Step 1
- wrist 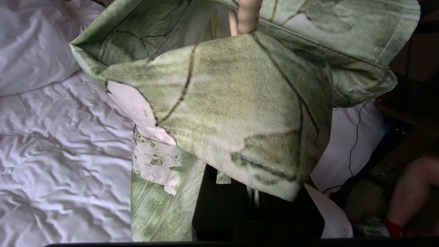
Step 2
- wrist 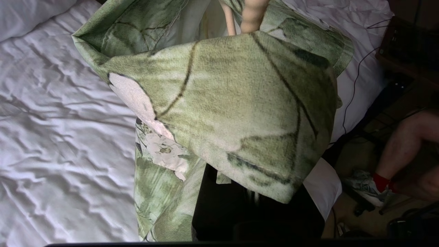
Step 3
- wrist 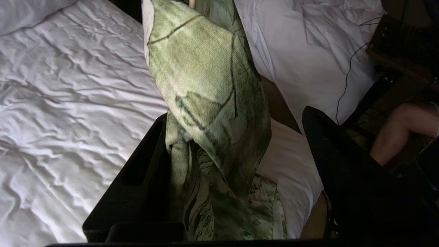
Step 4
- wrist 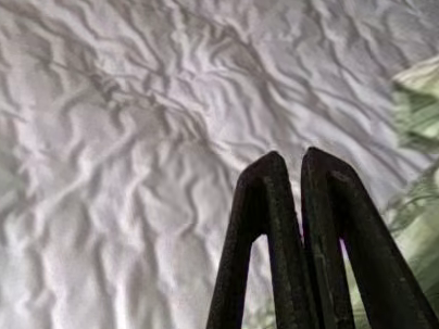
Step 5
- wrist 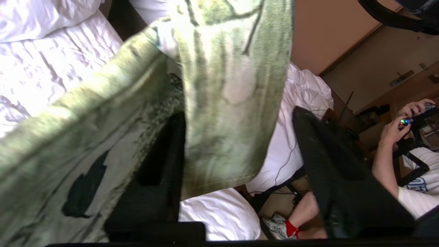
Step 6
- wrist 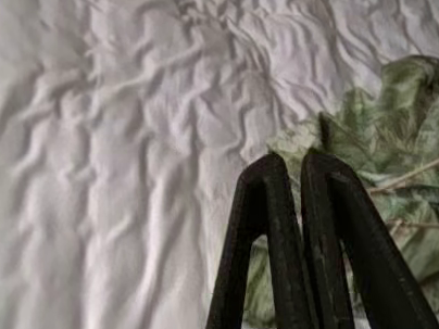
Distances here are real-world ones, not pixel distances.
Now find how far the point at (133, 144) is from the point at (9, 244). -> It's about 18.7 cm.
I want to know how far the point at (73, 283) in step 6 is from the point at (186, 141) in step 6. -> Estimated: 23.1 cm.
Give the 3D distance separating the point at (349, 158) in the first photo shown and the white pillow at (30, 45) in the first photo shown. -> About 137.5 cm.
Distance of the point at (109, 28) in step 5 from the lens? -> Close to 102.4 cm.
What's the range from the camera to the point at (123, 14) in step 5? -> That's 174.5 cm.
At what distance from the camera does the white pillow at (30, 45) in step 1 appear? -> Close to 69.8 cm.
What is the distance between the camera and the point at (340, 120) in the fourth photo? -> Roughly 100.9 cm from the viewpoint.
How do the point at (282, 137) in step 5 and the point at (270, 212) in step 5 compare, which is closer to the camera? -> The point at (282, 137) in step 5 is nearer.
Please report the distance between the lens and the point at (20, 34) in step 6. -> Roughly 81.3 cm.
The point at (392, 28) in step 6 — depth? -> The point at (392, 28) in step 6 sits about 108.9 cm away.
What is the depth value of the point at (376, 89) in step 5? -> Maybe 384.1 cm.
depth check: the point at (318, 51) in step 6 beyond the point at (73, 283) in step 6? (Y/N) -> Y.
